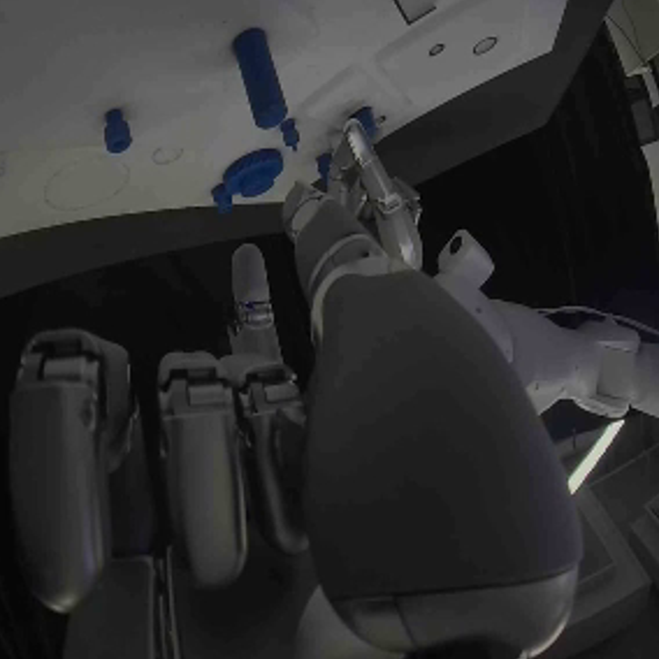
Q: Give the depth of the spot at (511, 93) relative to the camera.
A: 33.5 centimeters
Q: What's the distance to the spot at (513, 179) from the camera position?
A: 117.2 centimeters
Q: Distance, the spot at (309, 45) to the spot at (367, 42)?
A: 4.5 centimeters
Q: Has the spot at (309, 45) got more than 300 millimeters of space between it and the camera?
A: nope
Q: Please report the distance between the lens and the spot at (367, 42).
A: 17.2 centimeters
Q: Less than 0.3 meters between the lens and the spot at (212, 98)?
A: yep
